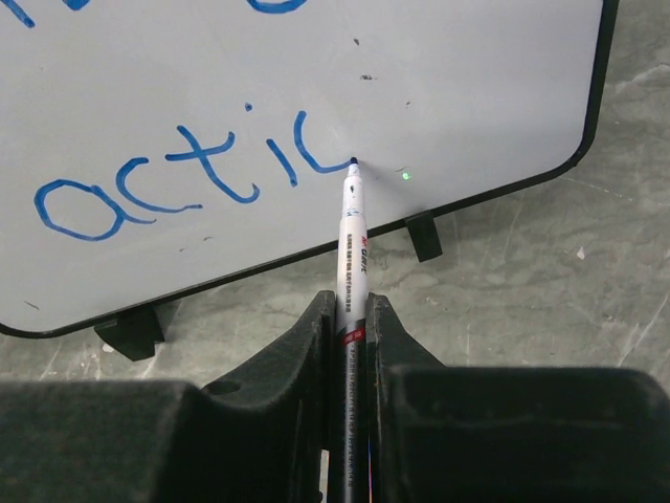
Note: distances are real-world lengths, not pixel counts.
Prompt: What's the spatial distance between the spot at (48, 197) and the spot at (265, 316)? Round it.
Response: approx. 12 centimetres

Prompt: The spot at (174, 84): less than 7 centimetres from camera?
Response: no

Prompt: Can you tell how far the spot at (389, 86) is from the camera? Round it.
Response: approx. 16 centimetres

Prompt: Which of the spot at (265, 316) or the spot at (48, 197) is the shorter distance from the camera?
Response: the spot at (48, 197)

Prompt: Which object, the spot at (353, 27) or the spot at (369, 168), has more distance to the camera?
Response: the spot at (369, 168)

